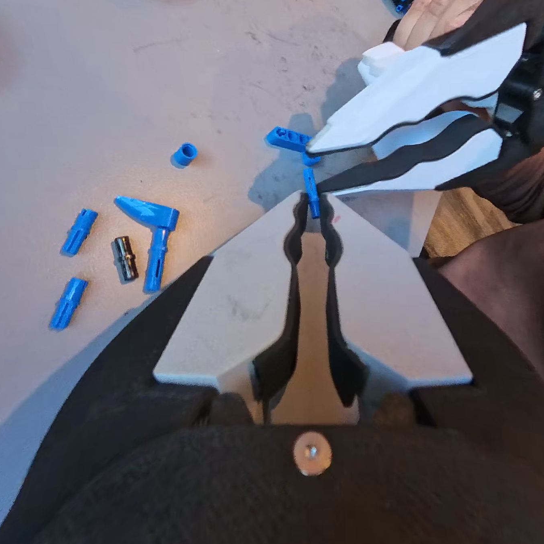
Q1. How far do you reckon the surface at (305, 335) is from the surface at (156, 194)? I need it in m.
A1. approx 0.097m

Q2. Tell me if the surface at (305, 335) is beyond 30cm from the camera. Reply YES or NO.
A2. NO.

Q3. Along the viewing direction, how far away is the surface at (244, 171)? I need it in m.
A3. It's 0.163m away.

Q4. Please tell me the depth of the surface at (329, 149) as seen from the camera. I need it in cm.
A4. 13.2cm or so.

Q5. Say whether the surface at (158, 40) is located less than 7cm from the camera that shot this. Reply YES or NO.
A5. NO.

